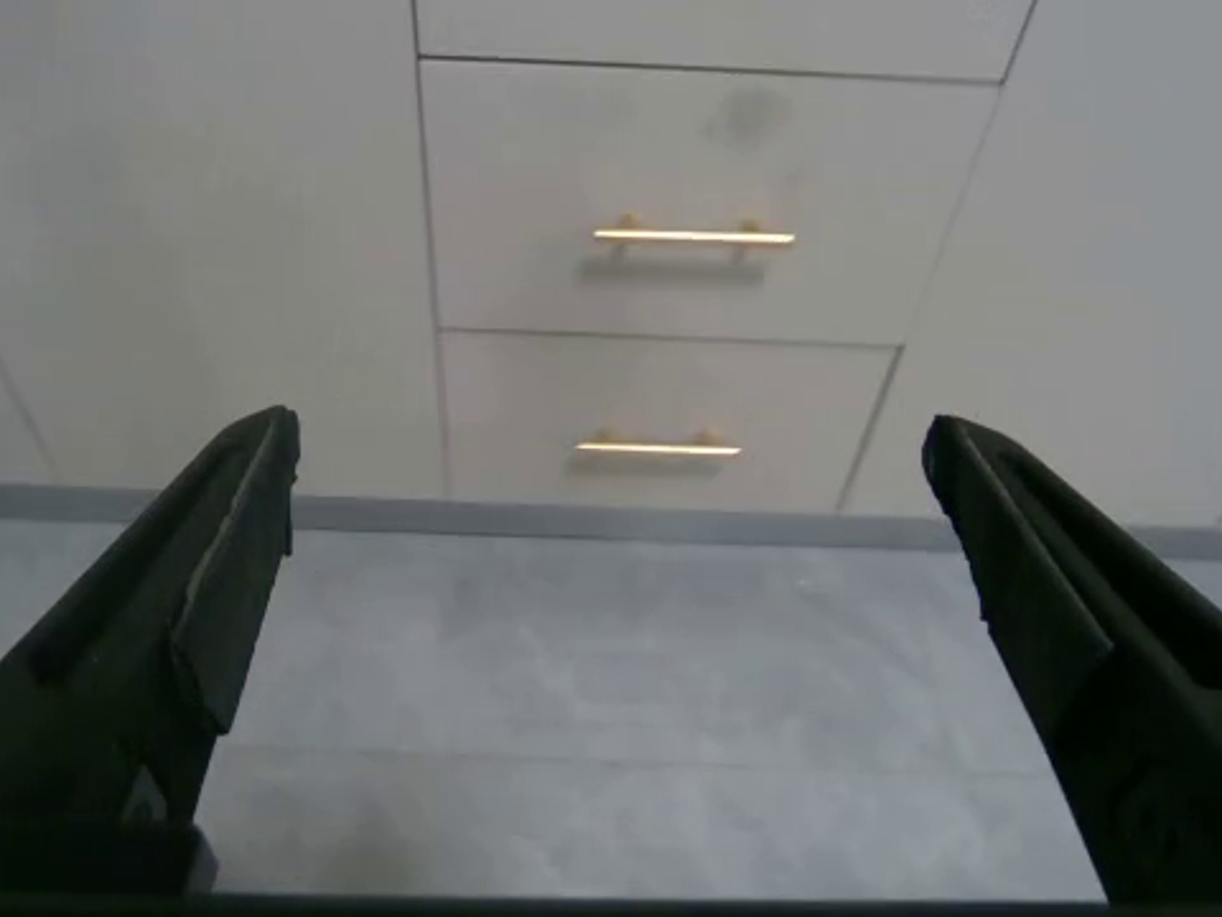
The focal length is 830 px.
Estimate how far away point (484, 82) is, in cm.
56.9
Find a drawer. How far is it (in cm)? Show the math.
Position in the image: (568, 143)
Edges: (431, 193), (947, 214)
Apparent size = √((947 − 431)² + (214 − 193)²) = 516 px
Physical size ≈ 39.2 cm
Distance = focal length × physical size ÷ apparent size = 830 × 39.2 ÷ 516 = 63.1 cm
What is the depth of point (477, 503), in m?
0.846
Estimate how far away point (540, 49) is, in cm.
55.3
